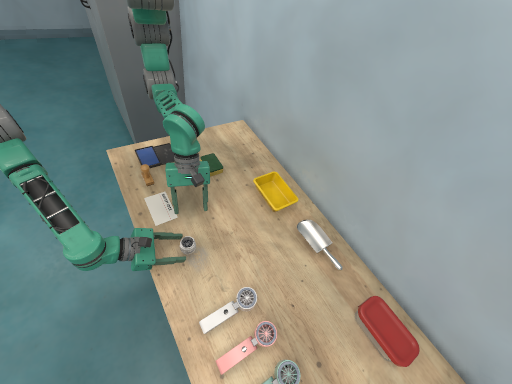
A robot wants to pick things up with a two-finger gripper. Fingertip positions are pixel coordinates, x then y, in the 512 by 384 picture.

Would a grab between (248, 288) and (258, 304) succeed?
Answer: No

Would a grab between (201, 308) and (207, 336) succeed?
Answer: No

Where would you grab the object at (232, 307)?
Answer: [[224, 302], [232, 322]]

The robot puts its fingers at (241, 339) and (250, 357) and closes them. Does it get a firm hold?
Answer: Yes

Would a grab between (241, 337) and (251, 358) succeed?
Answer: Yes

